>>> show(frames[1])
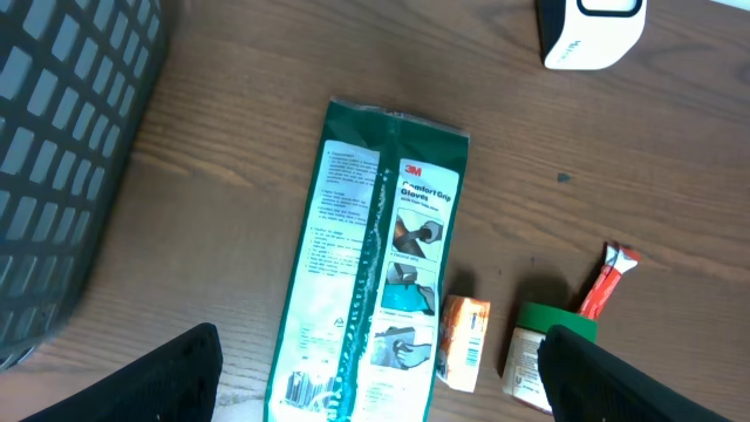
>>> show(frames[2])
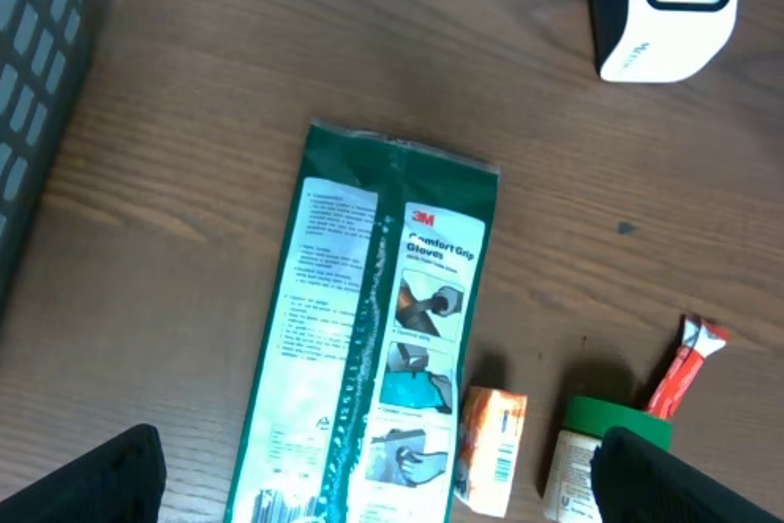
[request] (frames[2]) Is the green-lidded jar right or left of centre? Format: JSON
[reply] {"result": "right"}
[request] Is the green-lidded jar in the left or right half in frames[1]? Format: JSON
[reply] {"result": "right"}
